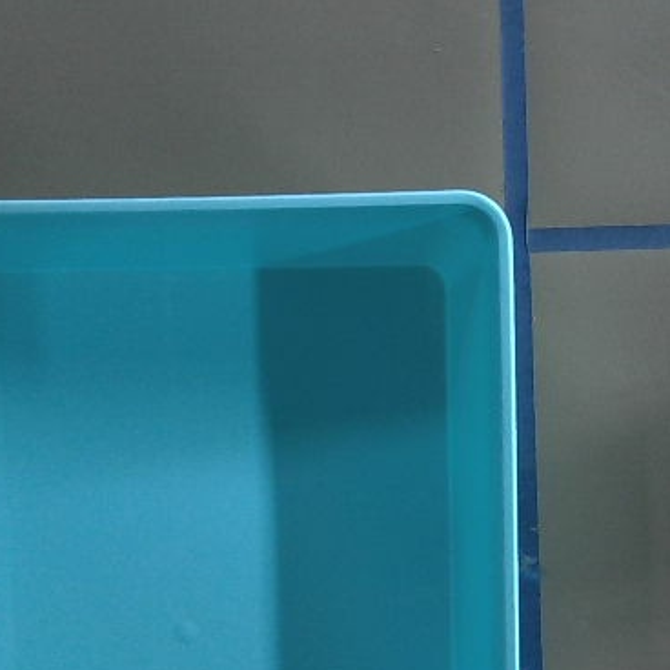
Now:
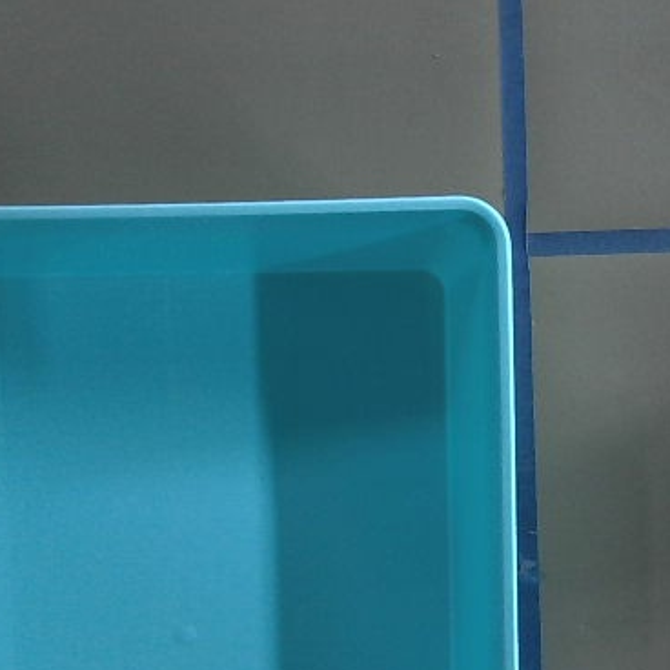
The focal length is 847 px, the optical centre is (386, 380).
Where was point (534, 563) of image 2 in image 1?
[535, 559]
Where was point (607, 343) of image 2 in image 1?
[608, 339]
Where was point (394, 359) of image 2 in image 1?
[394, 355]
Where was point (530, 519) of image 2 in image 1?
[531, 516]
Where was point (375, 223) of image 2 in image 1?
[376, 217]
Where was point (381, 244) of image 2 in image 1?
[382, 240]
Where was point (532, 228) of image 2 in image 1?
[533, 224]
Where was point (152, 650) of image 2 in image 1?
[152, 647]
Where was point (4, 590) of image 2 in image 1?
[4, 587]
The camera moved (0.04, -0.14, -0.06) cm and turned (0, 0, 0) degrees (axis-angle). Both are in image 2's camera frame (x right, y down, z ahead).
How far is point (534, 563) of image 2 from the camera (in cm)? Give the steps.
Same point in image 1: (535, 559)
Lens distortion: small
Without the rotation = (535, 559) rotated by (0, 0, 0) degrees = (535, 559)
Shift in y = 559 - 563 = -4 px, too small to triangulate
Depth by eye ~ 35.6 cm
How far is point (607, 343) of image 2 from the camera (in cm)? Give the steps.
Same point in image 1: (608, 339)
Lens distortion: small
Without the rotation = (608, 339) rotated by (0, 0, 0) degrees = (608, 339)
Shift in y = 339 - 343 = -4 px, too small to triangulate
Depth by eye ~ 35.4 cm
